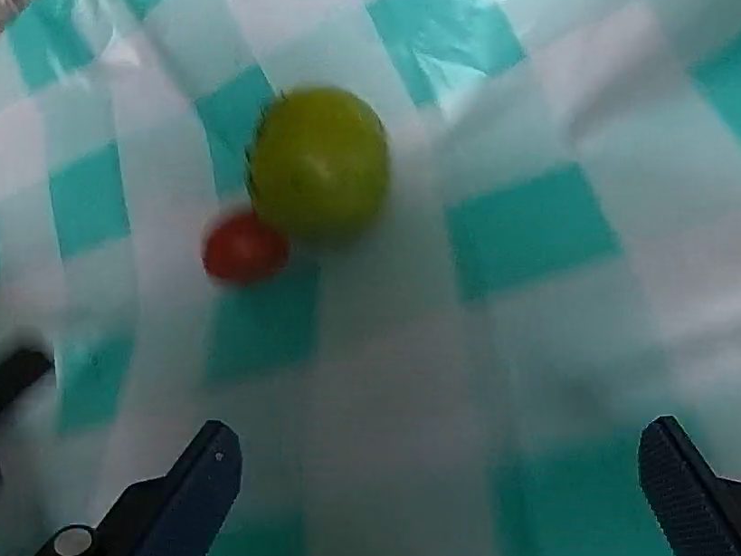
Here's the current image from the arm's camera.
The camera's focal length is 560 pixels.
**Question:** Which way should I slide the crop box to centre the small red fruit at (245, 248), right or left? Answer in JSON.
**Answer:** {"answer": "left"}

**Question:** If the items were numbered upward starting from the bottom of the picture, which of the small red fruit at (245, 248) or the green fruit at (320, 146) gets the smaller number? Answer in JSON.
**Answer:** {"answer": "the small red fruit"}

